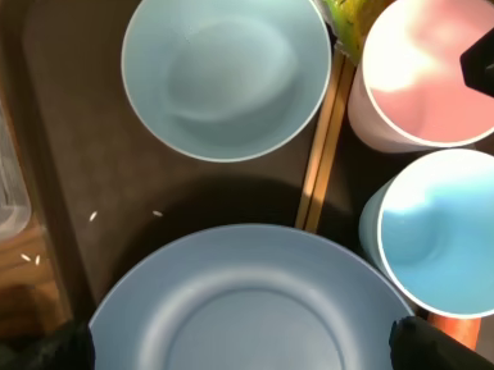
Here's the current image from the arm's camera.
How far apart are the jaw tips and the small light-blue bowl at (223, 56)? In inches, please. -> Around 8.9 in
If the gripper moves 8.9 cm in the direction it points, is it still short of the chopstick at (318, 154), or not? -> Yes
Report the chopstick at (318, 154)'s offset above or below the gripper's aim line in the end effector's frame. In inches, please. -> 1.0 in down
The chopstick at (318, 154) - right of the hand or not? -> Yes
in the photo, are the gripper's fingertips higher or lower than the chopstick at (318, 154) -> Lower
